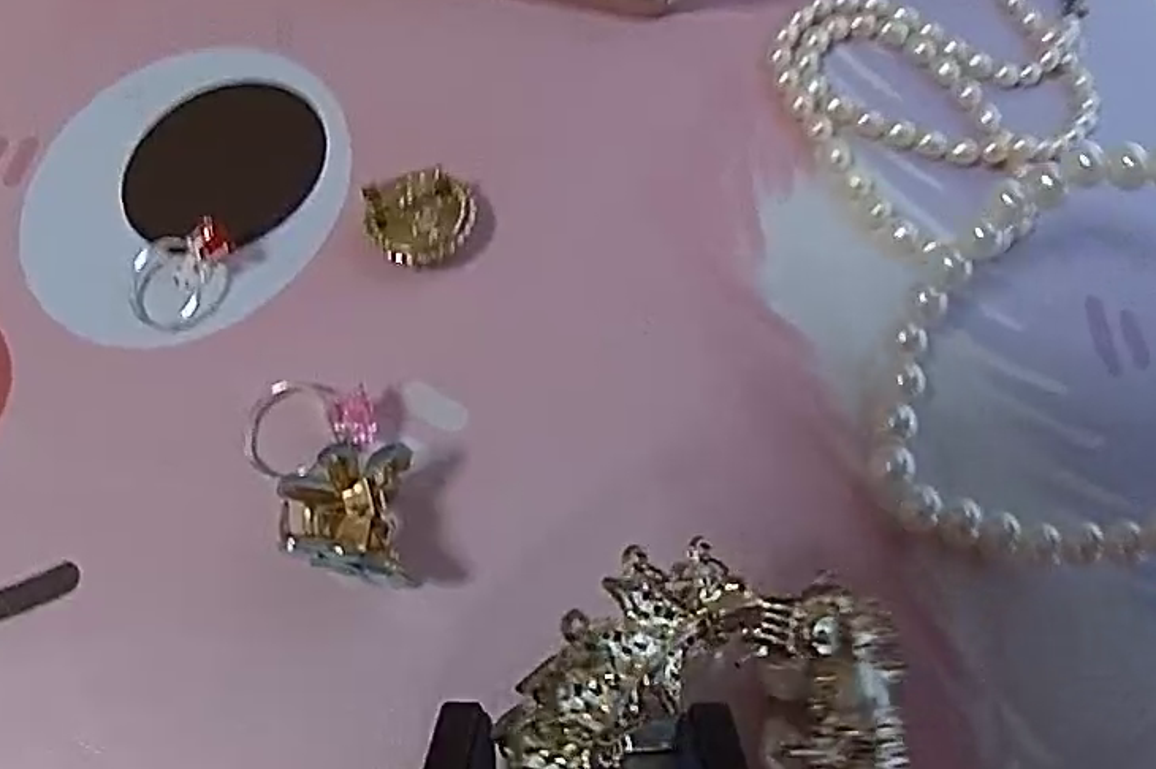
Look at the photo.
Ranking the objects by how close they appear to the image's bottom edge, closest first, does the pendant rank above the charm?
no

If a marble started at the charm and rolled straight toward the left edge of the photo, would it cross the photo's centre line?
no

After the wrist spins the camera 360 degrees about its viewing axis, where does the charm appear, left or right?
left

